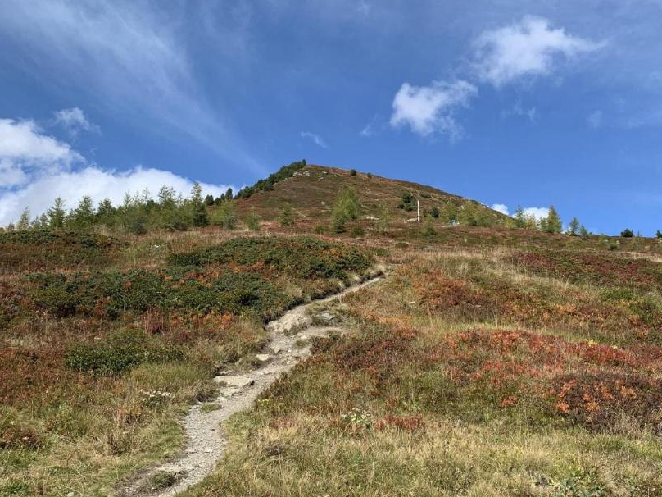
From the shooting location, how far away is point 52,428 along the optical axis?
10.3m

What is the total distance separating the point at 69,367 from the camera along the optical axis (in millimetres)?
14084

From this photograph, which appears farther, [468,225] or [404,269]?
[468,225]

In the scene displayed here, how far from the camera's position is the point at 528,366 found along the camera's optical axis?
49.3ft

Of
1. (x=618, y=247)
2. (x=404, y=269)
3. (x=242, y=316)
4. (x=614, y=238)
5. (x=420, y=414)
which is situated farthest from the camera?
(x=614, y=238)

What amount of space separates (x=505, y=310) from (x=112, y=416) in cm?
1839

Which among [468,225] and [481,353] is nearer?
[481,353]

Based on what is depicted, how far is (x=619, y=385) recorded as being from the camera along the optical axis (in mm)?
12907

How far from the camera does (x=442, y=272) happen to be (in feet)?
99.0

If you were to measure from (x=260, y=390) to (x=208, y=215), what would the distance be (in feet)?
169

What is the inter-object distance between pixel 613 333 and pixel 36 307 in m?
23.5

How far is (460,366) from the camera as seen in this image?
49.4 feet

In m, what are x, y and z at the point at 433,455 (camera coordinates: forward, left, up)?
(8.87, -1.81, -3.65)

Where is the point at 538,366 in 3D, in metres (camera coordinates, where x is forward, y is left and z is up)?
(15.13, -6.38, -3.61)

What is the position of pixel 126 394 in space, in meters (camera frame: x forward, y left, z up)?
(12.59, 4.95, -3.54)

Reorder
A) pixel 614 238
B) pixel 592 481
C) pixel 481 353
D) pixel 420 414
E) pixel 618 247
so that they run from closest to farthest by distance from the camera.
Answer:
pixel 592 481 < pixel 420 414 < pixel 481 353 < pixel 618 247 < pixel 614 238

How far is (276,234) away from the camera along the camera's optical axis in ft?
152

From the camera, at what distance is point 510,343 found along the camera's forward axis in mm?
17379

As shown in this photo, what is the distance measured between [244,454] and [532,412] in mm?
6986

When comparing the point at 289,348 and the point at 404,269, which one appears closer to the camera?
the point at 289,348

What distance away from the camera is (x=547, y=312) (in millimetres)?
23898

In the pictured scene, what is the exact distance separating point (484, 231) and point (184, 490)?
2229 inches

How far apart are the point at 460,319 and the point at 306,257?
35.7 ft
